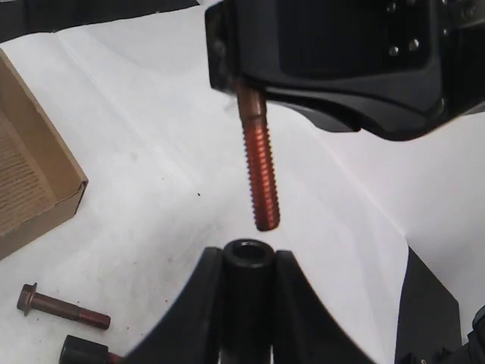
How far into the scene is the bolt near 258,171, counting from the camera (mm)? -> 103 mm
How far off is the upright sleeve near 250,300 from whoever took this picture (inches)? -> 3.8 in
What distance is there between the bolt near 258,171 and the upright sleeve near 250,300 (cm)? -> 3.4 cm
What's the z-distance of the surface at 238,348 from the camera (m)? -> 0.099 m
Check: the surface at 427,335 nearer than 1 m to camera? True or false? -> true
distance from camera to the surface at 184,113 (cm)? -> 45.2 cm
